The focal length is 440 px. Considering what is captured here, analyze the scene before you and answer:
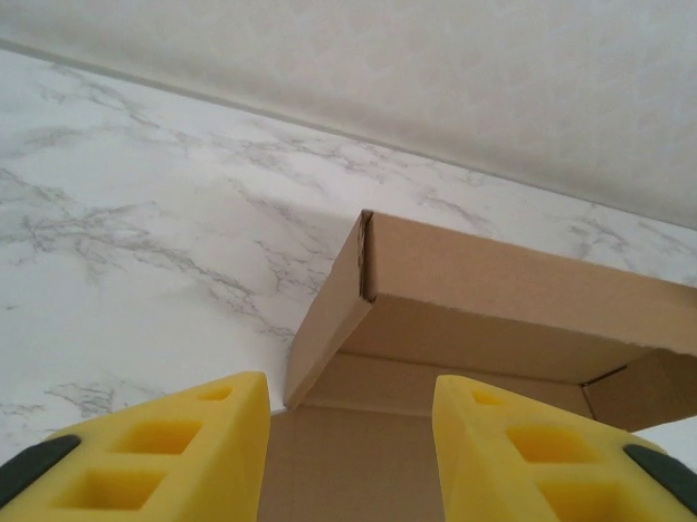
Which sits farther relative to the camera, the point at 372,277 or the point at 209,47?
the point at 209,47

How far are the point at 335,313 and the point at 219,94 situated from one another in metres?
0.39

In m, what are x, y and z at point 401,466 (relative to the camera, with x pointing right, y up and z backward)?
(0.038, -0.146, -0.308)

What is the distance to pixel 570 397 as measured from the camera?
391mm

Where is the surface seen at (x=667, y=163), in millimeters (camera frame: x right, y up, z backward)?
(444, 136, -601)

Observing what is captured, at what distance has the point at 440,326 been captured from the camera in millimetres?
298

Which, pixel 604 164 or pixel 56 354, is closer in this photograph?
pixel 56 354

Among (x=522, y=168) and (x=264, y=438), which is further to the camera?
(x=522, y=168)

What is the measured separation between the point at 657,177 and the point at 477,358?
0.48m

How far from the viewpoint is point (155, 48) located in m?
0.47

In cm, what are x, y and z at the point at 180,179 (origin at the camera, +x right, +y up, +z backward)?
(-15.5, 7.6, -40.2)

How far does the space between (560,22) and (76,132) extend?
488 mm

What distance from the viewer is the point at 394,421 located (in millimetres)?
327

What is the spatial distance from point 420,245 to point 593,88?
43.8 centimetres

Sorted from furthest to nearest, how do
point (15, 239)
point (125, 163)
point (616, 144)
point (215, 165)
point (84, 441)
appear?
point (616, 144)
point (215, 165)
point (125, 163)
point (15, 239)
point (84, 441)

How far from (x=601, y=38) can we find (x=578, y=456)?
0.53m

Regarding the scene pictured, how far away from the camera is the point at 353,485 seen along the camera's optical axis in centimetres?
28.9

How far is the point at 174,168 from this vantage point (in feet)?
1.33

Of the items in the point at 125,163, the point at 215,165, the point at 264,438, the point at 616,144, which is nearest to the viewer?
the point at 264,438

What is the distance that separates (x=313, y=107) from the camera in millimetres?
527

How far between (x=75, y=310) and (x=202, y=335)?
8.7 centimetres

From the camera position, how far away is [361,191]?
0.47 meters

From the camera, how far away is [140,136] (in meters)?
0.42
